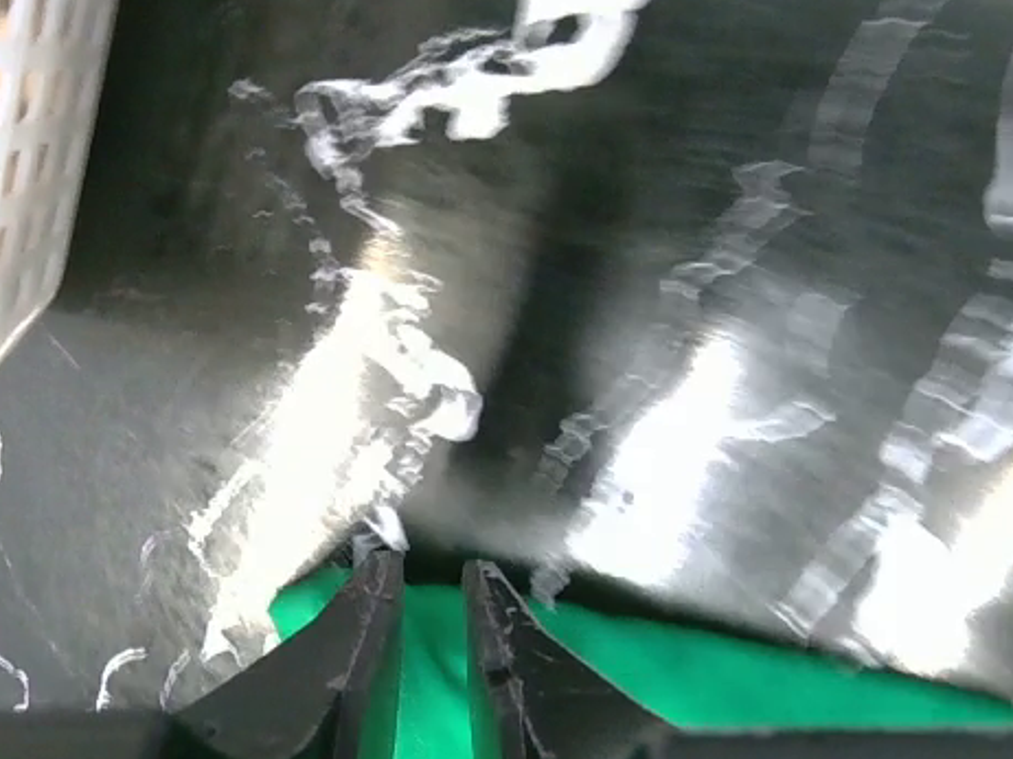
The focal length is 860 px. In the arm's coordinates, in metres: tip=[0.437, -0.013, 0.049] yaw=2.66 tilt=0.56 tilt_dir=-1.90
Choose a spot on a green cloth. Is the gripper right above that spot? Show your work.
Green cloth: at (707, 681)
Where the gripper would land: (448, 520)
Gap right in the picture ~ 0.053 m
Gap up in the picture ~ -0.029 m
Picture right, in the arm's axes = (cos(yaw), sin(yaw)) = (cos(2.66), sin(2.66)) = (-0.886, 0.463)
Picture up, in the arm's axes = (-sin(yaw), cos(yaw)) = (-0.463, -0.886)
Move = gap right * picture right + gap up * picture up = 0.053 * (-0.886, 0.463) + (-0.029) * (-0.463, -0.886) = (-0.034, 0.050) m
New position = tip + move = (0.437, -0.013) + (-0.034, 0.050) = (0.403, 0.037) m
Distance to move = sqrt((-0.034)**2 + 0.050**2) = 0.060 m
Lined up (within 0.02 m)? 0.060 >= 0.02, so no
